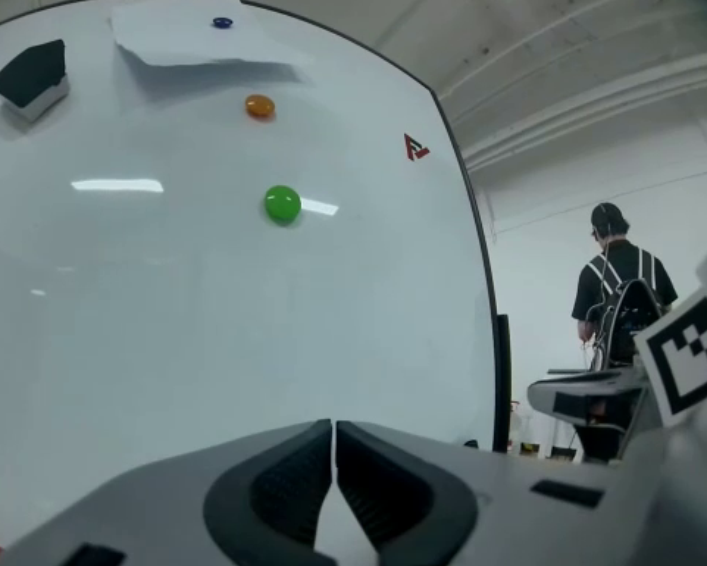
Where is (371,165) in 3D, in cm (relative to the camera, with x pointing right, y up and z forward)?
(2.2, 14.1, 25.5)

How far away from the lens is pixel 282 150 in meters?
0.193

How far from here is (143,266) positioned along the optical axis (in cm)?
11.1

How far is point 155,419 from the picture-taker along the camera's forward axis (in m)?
0.092

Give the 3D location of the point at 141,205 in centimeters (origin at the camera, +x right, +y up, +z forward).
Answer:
(-14.8, 6.1, 11.7)

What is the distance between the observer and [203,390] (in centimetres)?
11.5

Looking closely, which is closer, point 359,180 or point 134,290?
point 134,290

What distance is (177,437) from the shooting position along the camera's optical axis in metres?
0.096

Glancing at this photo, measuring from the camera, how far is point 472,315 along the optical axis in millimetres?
303

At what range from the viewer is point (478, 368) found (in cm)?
28.8

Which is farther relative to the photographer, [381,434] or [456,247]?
[456,247]

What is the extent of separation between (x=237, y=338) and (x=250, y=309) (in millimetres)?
23

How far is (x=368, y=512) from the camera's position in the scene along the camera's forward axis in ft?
0.215

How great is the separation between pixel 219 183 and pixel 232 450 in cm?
18.1

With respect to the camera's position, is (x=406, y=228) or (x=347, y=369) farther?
(x=406, y=228)

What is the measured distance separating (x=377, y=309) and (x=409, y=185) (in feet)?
0.596

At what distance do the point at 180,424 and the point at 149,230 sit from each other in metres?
0.134
